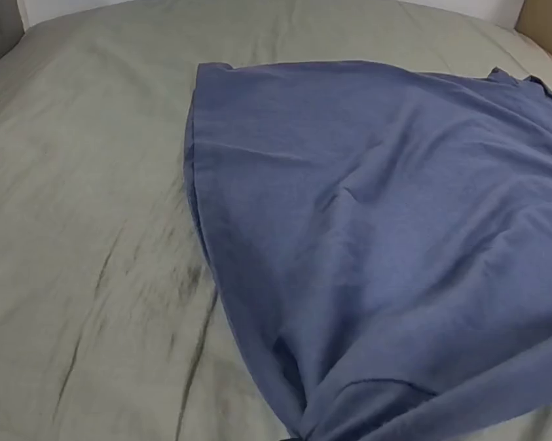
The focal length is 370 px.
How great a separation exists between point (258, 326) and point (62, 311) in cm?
12.8

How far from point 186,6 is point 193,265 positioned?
0.728 m

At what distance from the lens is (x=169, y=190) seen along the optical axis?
29.1 cm

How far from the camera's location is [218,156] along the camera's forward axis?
310 mm

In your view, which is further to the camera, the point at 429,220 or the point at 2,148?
the point at 2,148

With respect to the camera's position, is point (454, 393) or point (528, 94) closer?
point (454, 393)

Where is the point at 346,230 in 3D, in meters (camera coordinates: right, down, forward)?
(0.047, 0.006, 0.246)

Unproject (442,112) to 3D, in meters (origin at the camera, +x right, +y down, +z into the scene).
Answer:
(0.181, -0.127, 0.382)

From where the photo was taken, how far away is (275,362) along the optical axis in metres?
0.184

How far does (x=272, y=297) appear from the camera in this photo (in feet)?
0.710

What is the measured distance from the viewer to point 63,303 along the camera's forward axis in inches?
8.41

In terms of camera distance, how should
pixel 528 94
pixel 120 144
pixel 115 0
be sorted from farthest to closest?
pixel 115 0
pixel 528 94
pixel 120 144

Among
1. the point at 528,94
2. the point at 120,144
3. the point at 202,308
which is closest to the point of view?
the point at 202,308

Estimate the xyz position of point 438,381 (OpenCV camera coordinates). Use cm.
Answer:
(8.4, 8.1, 16.7)

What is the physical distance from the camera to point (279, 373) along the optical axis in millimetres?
180

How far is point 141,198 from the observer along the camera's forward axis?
28.3 cm

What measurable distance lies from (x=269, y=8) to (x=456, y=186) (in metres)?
0.623

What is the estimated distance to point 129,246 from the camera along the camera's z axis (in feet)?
0.815

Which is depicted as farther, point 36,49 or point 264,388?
point 36,49

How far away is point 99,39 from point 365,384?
2.330 ft

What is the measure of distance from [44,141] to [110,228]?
0.182 m

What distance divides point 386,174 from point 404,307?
129mm

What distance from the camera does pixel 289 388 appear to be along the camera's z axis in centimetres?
17.4
